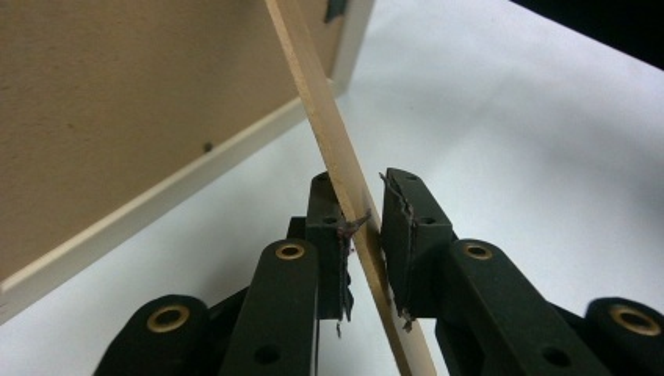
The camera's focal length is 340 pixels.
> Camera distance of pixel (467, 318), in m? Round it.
Pixel (467, 318) sits about 0.06m away.
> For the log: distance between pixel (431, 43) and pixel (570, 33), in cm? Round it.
I'd say 17cm.
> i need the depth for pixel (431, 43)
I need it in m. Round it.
It's 0.32m away.
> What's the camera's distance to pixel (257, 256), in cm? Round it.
Depth: 19cm.
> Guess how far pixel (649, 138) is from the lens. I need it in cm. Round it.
Its depth is about 29cm.
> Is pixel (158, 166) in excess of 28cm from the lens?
No.
